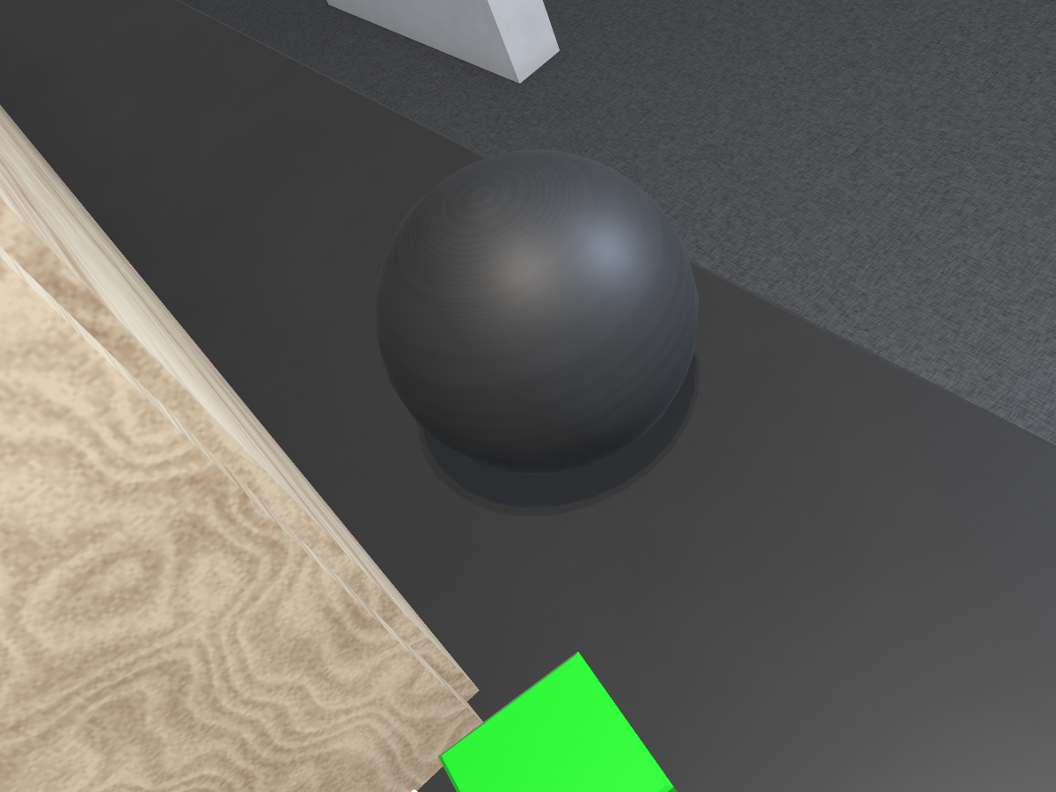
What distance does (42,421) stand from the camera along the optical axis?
0.108 meters

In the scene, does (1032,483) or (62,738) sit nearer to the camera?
(62,738)

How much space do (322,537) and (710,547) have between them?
0.091 meters

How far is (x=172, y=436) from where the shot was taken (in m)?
0.119

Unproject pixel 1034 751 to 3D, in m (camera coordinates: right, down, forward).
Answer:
(0.087, 0.061, 0.166)

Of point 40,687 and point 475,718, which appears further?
point 475,718

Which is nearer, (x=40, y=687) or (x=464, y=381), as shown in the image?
(x=40, y=687)

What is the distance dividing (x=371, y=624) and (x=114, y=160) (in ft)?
1.029

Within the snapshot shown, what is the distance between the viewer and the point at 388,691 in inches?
6.84

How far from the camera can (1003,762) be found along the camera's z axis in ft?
0.546

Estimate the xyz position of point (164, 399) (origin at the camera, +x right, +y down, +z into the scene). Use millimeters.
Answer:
(-47, 1, 124)

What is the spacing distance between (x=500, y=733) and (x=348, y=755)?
0.117 ft

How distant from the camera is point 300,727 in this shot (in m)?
0.164

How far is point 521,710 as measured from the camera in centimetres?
15.8

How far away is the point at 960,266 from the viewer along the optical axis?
118.3 centimetres

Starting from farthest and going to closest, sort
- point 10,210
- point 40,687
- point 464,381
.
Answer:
point 464,381 > point 40,687 > point 10,210

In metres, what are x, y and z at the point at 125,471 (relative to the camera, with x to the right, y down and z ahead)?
(-0.049, 0.009, 0.118)

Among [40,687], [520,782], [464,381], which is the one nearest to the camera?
[40,687]

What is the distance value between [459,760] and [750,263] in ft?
3.953

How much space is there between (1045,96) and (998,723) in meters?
1.374

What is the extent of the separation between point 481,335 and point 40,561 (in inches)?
3.50

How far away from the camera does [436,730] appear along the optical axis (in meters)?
0.190

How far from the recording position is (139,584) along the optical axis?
5.03 inches
